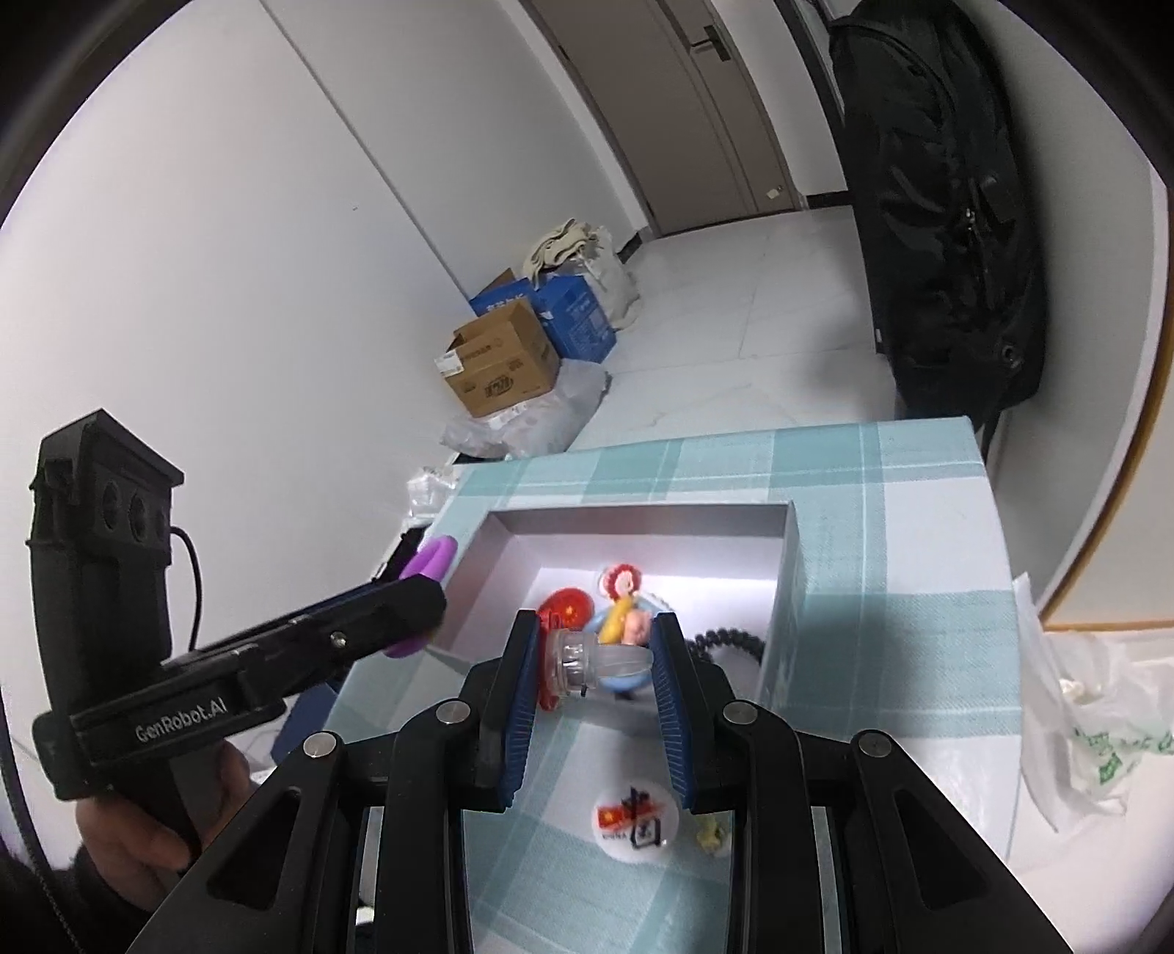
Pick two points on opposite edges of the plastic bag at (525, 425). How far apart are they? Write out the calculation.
Actual span ≈ 43.4 cm
Endpoints: (471, 455), (608, 382)
Apparent span = sqrt((608 - 471)^2 + (455 - 382)^2) = 155 px
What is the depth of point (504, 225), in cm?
139.4
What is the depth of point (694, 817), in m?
0.162
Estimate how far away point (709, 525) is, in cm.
21.1
